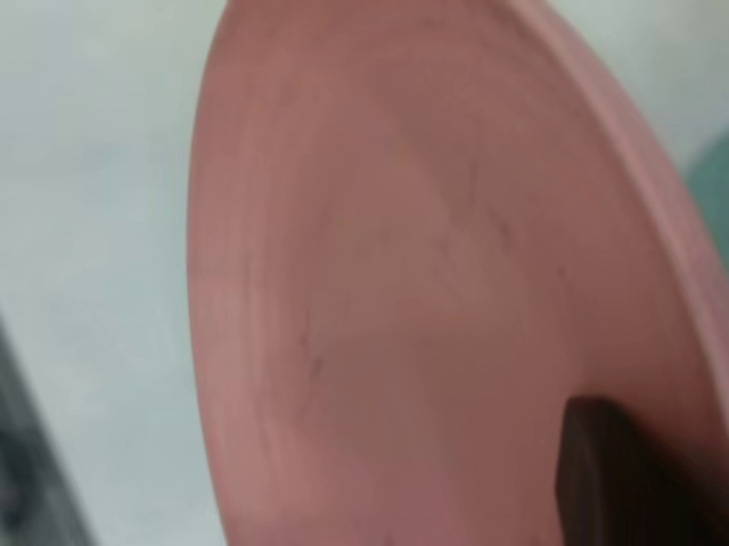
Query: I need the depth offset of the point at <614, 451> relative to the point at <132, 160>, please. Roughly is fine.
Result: -25 cm.
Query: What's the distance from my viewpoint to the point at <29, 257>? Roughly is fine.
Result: 35 cm.
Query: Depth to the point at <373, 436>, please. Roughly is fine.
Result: 22 cm.
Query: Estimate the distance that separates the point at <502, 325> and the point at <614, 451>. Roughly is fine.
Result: 6 cm.
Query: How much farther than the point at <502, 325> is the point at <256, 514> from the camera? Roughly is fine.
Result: 9 cm.
